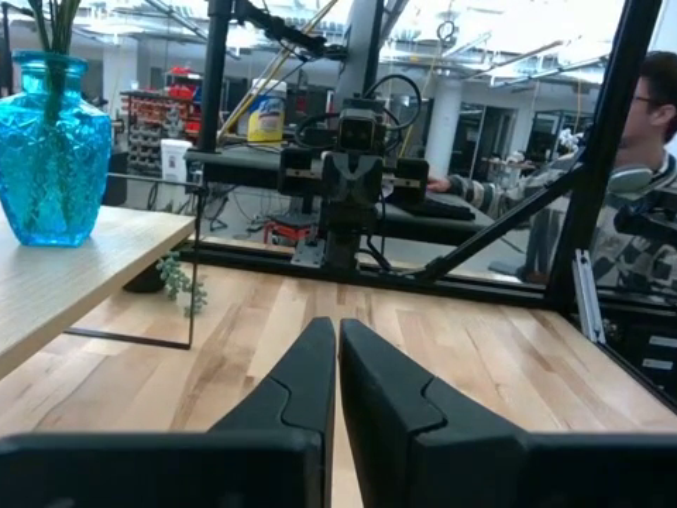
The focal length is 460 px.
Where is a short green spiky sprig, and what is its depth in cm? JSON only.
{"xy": [174, 277], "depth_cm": 61.6}
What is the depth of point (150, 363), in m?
0.455
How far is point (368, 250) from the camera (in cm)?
77.5
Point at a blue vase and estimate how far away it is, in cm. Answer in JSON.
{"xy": [45, 131], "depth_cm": 29.8}
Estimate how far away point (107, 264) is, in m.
0.298
